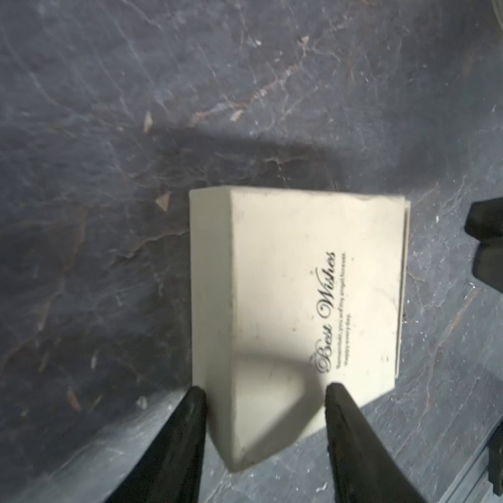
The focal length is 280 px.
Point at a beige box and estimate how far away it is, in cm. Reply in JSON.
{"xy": [298, 257], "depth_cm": 8.7}
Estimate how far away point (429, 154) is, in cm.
18.5
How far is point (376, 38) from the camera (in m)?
0.147
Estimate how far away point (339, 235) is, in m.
0.096
